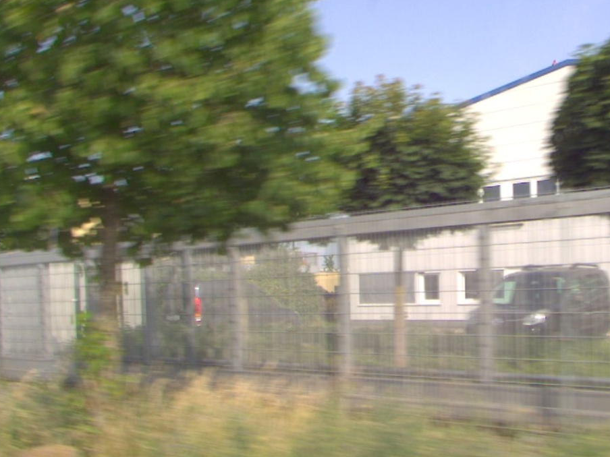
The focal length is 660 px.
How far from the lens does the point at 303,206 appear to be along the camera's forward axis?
15.8 ft

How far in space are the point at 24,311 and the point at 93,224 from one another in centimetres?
719

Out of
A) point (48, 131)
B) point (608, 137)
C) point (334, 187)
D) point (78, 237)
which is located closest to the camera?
point (48, 131)

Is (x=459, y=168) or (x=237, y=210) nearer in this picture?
(x=237, y=210)

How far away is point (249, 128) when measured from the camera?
425cm

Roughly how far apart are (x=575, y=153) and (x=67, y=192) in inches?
196

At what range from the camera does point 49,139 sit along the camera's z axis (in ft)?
14.0

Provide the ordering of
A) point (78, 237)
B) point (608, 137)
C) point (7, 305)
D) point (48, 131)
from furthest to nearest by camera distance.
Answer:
1. point (7, 305)
2. point (608, 137)
3. point (78, 237)
4. point (48, 131)

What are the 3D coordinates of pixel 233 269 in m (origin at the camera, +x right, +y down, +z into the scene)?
(-0.84, 0.50, 8.47)

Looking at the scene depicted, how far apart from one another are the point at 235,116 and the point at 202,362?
16.9 feet

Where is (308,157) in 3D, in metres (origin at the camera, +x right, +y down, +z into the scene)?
(0.05, -0.50, 5.03)

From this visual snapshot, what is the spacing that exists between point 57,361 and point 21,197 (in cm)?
742

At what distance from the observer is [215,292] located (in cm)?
875

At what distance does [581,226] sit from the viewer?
5.48 metres

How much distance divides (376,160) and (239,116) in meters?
4.07

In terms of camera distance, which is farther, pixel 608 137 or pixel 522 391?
pixel 608 137

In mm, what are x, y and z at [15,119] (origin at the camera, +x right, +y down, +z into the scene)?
(-1494, -536, 3951)

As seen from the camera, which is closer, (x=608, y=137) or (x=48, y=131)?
(x=48, y=131)

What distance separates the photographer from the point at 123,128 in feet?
14.0

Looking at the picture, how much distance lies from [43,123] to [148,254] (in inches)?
61.9

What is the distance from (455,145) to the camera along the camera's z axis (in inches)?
327

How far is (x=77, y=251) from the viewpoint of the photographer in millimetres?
5428

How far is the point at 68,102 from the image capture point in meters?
3.80
